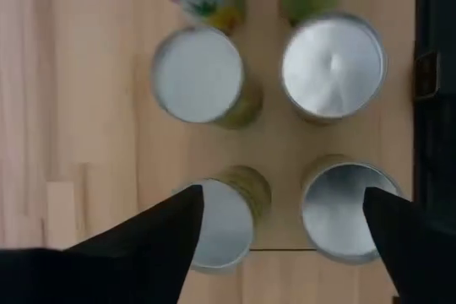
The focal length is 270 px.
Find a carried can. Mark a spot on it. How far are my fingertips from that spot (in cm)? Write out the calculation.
Where the fingertips would meet: pixel (289, 202), depth ≈ 11.0 cm
Carried can: pixel (336, 177), depth ≈ 17.5 cm
Forward = object depth − fingertip depth = 17.5 − 11.0 = 6.5 cm
Right of the fingertips ≈ 3.6 cm
Down from the fingertips ≈ -0.4 cm
Distance = √(forward² + right² + down²) = √(6.5² + 3.6² + (-0.4)²) = 7.4 cm
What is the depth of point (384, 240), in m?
0.093
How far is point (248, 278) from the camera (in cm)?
33.6
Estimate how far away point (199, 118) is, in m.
0.188
